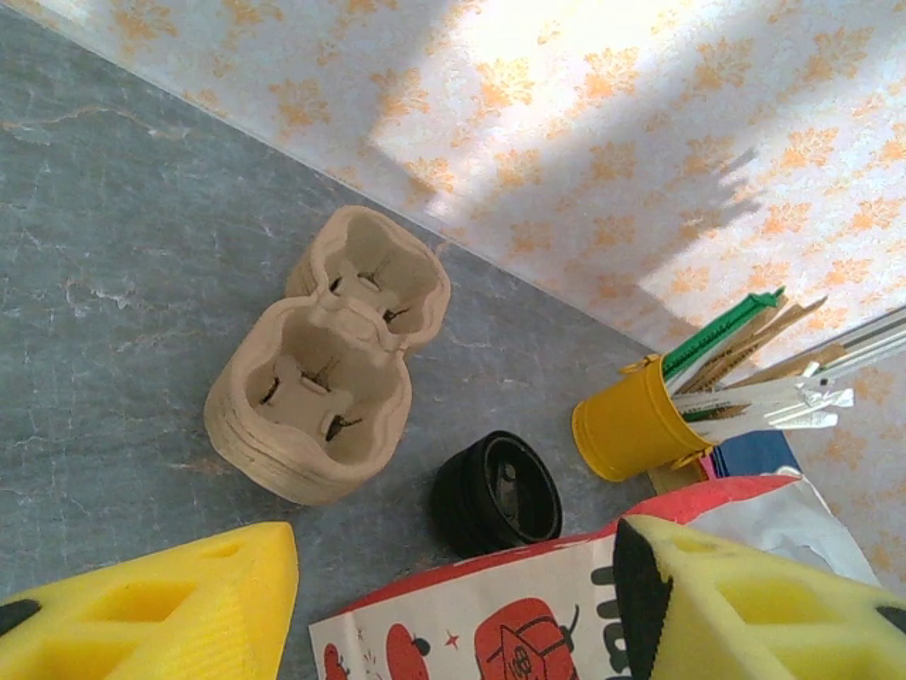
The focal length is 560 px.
### Which side edge of the image is the brown cup carrier not nearer to than the yellow cup, right or left?
[1] left
[2] right
2

### If the brown cup carrier and the yellow cup swapped places, would the brown cup carrier end up closer to the camera than it is now?
[1] no
[2] yes
1

### Listing the yellow cup and the brown cup carrier by position from left to right, someone accidentally reversed the order. Which ended up last, the yellow cup or the brown cup carrier?
[1] the yellow cup
[2] the brown cup carrier
2

### Leaving out the nearer of the brown cup carrier and the yellow cup to the camera, is the brown cup carrier the one left?
[1] yes
[2] no
2

